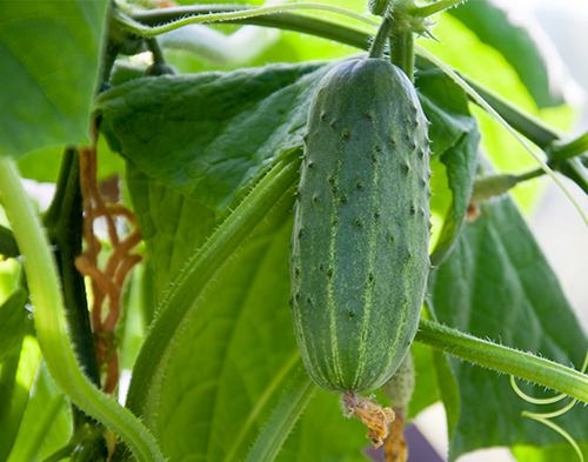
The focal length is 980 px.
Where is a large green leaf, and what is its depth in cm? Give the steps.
Location: (211, 126)
Endpoints: (109, 140), (307, 109)
Size in the image = √((307 - 109)² + (140 - 109)²) = 200 px
Physical size ≈ 7.4 cm
Distance = focal length × physical size / size in the image = 980 × 7.4 / 200 = 36.3 cm
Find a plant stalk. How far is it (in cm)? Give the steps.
Location: (65, 259)
Endpoints: (65, 151), (86, 421)
Size in the image = √((86 - 65)² + (421 - 151)²) = 271 px
Physical size ≈ 10.5 cm
Distance = focal length × physical size / size in the image = 980 × 10.5 / 271 = 38.0 cm
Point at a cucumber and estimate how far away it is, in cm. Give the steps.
Location: (361, 227)
Endpoints: (349, 389), (371, 58)
Size in the image = √((371 - 349)² + (389 - 58)²) = 332 px
Physical size ≈ 10.3 cm
Distance = focal length × physical size / size in the image = 980 × 10.3 / 332 = 30.4 cm
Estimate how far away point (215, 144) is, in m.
0.361
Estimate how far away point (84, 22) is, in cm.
27.2
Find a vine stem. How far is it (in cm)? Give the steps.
Location: (381, 38)
Endpoints: (373, 57), (389, 17)
Size in the image = √((389 - 373)² + (57 - 17)²) = 43 px
Physical size ≈ 1.4 cm
Distance = focal length × physical size / size in the image = 980 × 1.4 / 43 = 31.9 cm
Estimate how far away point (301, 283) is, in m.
0.306
